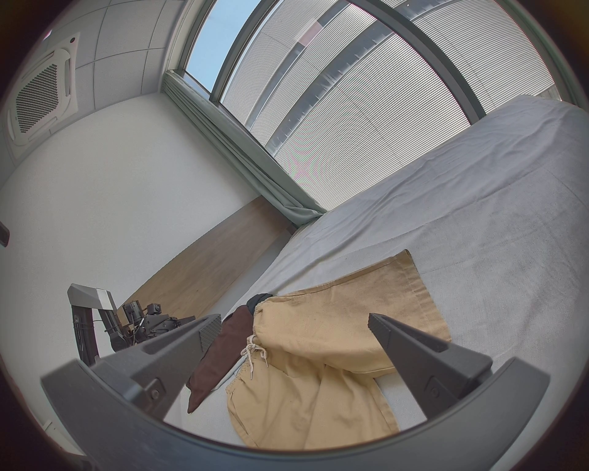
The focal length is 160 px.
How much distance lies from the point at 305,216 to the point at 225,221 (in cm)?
63.5

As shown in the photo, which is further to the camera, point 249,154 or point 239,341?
point 249,154

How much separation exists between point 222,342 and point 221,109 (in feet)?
6.038

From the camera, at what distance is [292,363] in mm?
262

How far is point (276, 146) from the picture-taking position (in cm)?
121.0

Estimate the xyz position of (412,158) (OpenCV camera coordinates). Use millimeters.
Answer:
(756, -493, 806)

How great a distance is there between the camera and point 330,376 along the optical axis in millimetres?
194

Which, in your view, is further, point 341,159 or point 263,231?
point 263,231

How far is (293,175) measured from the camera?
1.281m

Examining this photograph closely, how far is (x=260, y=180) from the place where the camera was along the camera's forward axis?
1.289m

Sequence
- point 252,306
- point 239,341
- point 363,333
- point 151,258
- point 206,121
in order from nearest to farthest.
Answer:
point 363,333, point 239,341, point 252,306, point 151,258, point 206,121

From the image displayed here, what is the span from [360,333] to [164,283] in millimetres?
1047

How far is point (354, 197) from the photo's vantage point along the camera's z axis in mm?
1006

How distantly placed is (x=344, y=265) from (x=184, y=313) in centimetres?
93.1

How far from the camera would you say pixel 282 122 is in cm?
107.5

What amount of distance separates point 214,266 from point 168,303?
14.45 inches

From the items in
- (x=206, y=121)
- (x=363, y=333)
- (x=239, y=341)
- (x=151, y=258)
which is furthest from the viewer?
(x=206, y=121)

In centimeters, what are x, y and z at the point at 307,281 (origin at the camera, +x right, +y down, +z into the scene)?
(4.8, 15.9, 55.0)

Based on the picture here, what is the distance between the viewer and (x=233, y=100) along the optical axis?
114.9 centimetres

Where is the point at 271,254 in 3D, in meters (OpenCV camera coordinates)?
(-0.183, 0.153, 1.305)

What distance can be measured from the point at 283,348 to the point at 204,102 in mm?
1881

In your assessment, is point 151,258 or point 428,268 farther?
point 151,258

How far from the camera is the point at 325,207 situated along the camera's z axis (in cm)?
130.2
